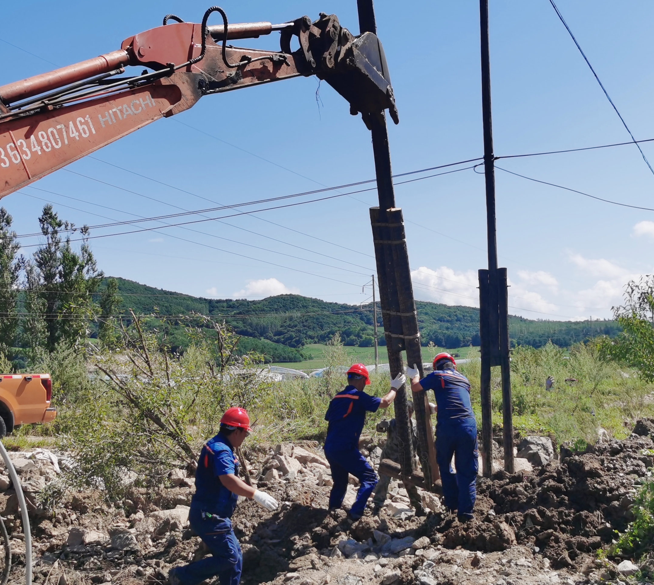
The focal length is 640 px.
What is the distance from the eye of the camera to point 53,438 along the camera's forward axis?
48.5ft

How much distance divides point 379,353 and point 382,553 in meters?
44.8

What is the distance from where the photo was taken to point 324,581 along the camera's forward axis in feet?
19.4

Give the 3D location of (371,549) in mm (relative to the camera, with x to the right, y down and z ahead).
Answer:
(454, 2658, 6690)

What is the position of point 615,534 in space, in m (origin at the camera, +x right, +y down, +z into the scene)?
(2.61, 2.19, 5.93)

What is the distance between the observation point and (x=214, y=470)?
557 centimetres

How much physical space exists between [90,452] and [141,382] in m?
1.15

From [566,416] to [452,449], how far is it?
6569 millimetres

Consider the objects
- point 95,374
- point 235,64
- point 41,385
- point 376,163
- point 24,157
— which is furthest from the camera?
point 41,385

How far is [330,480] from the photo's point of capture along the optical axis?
916 centimetres

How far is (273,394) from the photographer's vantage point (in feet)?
32.9

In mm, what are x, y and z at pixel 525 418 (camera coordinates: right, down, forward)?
(4506, 2869, 14808)

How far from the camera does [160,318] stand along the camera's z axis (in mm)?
9966

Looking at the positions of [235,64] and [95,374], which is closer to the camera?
[235,64]

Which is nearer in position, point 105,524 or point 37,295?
point 105,524

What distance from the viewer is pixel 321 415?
16817 millimetres

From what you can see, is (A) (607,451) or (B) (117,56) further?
(A) (607,451)

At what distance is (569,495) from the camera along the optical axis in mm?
6847

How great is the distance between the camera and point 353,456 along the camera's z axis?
7.25m

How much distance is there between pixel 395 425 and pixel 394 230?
2408 millimetres

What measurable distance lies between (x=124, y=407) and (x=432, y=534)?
477cm

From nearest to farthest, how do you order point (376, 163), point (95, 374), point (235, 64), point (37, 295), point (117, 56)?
point (117, 56)
point (235, 64)
point (376, 163)
point (95, 374)
point (37, 295)

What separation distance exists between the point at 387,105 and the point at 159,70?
3045 millimetres
